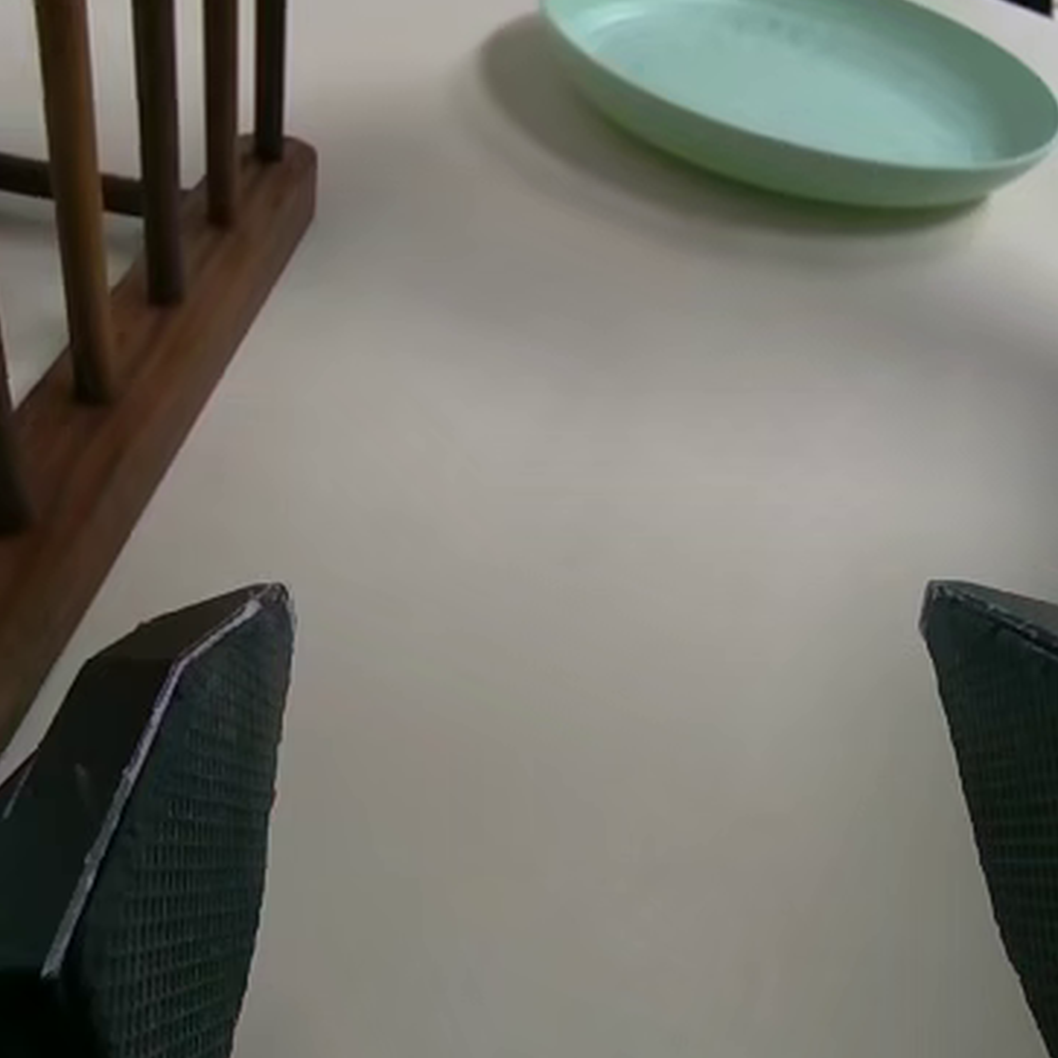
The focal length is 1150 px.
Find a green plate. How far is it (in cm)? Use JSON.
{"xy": [791, 80], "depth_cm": 46.1}
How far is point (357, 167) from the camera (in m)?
0.35
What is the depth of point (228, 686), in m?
0.09
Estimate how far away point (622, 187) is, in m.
0.37
